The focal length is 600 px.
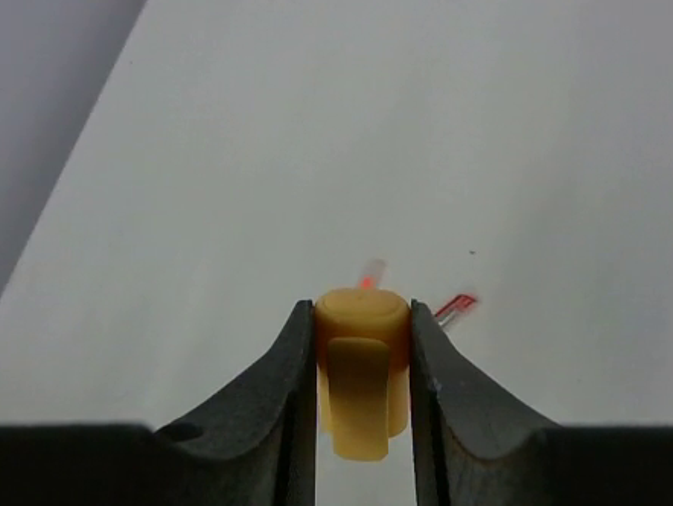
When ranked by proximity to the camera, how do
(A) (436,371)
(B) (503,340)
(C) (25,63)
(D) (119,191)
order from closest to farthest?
(A) (436,371), (B) (503,340), (D) (119,191), (C) (25,63)

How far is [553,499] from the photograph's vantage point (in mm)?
42

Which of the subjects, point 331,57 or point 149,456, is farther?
point 331,57

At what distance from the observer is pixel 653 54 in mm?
389

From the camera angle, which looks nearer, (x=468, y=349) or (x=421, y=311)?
(x=421, y=311)

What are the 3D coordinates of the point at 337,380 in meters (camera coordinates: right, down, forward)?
(0.000, 0.028, 0.134)

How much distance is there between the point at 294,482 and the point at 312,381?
0.083ft

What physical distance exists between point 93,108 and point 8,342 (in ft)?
0.949

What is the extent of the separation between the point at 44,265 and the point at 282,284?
33.4 cm

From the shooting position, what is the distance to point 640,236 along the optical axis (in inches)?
13.95

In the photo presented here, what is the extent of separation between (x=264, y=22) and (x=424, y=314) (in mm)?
562

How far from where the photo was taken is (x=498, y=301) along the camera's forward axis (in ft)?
1.274

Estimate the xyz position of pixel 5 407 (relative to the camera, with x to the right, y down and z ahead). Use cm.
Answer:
(-33.3, 15.6, 62.1)

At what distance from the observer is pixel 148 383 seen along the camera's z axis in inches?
20.77

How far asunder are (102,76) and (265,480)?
84.1 cm

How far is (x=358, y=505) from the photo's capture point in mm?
391

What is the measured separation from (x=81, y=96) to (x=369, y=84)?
17.98 inches

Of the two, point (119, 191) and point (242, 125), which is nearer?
point (242, 125)

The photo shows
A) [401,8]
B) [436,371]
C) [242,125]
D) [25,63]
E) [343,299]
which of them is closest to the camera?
[436,371]

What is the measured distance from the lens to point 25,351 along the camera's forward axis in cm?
63.6

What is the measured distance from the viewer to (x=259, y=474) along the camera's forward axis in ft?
0.213

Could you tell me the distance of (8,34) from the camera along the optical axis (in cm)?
70.9

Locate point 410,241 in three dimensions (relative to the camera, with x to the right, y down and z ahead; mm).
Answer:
(55, -9, 439)
